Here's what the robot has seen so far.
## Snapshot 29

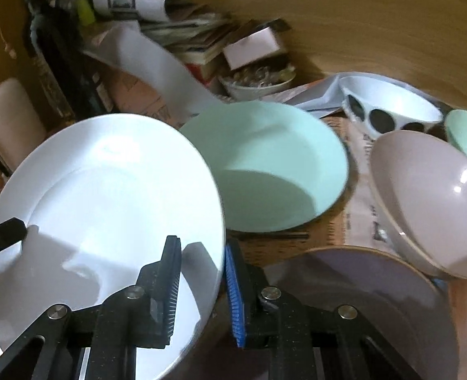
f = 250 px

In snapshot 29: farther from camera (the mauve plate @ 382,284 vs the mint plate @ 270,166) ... The mint plate.
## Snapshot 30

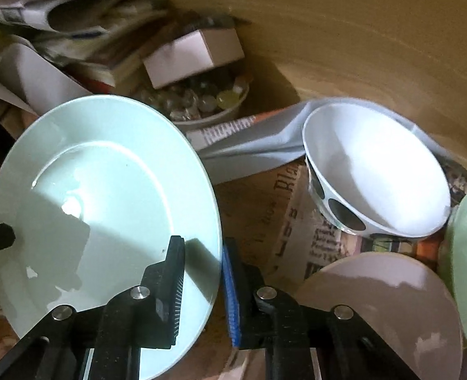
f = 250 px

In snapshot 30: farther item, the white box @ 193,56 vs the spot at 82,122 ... The white box @ 193,56.
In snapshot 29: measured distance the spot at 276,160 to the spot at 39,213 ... 227 millimeters.
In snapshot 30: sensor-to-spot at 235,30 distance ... 215 millimeters.
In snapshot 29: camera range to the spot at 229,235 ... 202 millimeters.
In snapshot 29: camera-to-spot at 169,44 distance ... 269 millimeters.
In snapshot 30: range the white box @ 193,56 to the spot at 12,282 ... 227 millimeters.
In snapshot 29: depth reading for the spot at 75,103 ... 250 millimeters.
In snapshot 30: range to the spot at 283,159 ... 228 millimeters.
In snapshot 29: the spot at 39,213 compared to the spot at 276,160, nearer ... The spot at 39,213.
